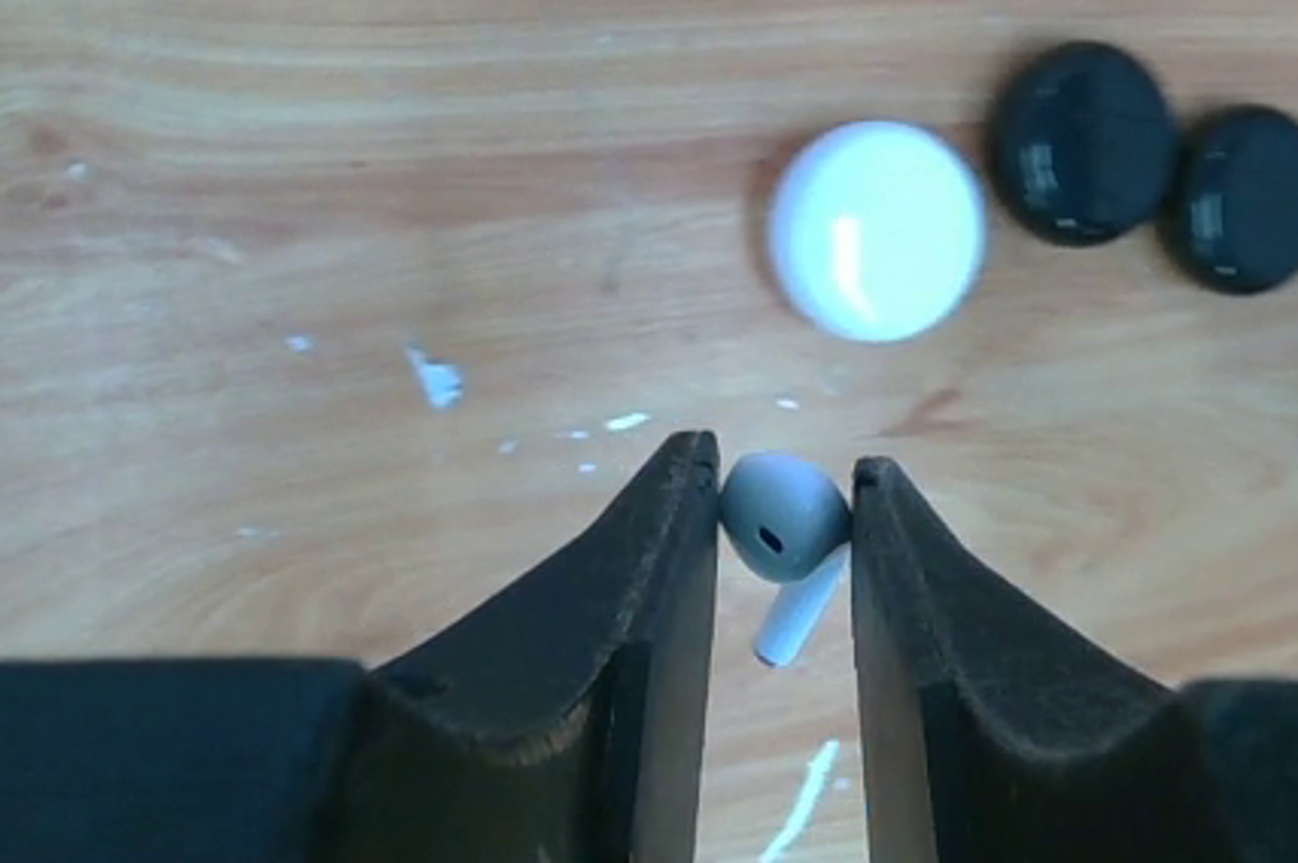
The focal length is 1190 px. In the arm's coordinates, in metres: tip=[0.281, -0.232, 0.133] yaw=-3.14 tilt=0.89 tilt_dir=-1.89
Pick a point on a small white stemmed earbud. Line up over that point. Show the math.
Small white stemmed earbud: at (782, 512)
Where the gripper would land: (778, 474)
Offset right in the image ≈ -0.002 m
Offset up in the image ≈ -0.003 m
Image right, in the arm's axes = (cos(yaw), sin(yaw)) = (cos(-3.14), sin(-3.14)) = (-1.000, -0.002)
Image up, in the arm's axes = (-sin(yaw), cos(yaw)) = (0.002, -1.000)
Move = offset right × image right + offset up × image up = -0.002 × (-1.000, -0.002) + (-0.003) × (0.002, -1.000) = (0.002, 0.003) m
Goal = tip + move = (0.281, -0.232) + (0.002, 0.003) = (0.283, -0.229) m
Length of the move = √(0.002² + 0.003²) = 0.004 m
Lined up already (within 0.02 m)? 0.004 < 0.02, so yes
